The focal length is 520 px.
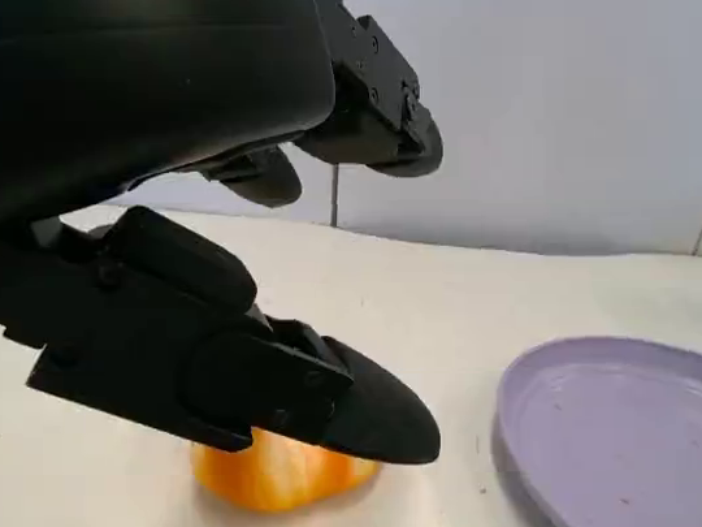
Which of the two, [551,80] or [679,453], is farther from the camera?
[551,80]

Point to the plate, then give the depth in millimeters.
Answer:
[635, 456], 300 millimeters

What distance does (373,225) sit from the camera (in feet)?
1.99

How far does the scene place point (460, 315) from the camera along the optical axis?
0.45 m

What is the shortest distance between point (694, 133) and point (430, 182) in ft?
0.86

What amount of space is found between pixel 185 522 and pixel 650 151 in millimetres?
529

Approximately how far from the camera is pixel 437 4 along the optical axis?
0.48 meters

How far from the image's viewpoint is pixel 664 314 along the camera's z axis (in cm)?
46.5

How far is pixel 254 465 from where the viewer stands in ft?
0.81

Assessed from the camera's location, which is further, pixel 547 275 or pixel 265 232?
pixel 265 232

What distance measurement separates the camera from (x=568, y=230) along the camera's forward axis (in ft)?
1.89

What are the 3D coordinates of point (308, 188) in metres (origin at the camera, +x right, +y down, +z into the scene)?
(-0.049, -0.088, 0.594)

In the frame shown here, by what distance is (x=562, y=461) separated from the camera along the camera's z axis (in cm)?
29.3

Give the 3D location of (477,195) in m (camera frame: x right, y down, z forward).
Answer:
(0.140, -0.075, 0.569)

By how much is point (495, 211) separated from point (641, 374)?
0.845 ft

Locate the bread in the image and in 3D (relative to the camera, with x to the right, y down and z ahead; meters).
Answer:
(277, 478), at (-0.035, 0.103, 0.248)

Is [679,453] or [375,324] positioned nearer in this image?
[679,453]

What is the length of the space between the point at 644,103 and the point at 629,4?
0.10m

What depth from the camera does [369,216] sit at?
1.972 feet
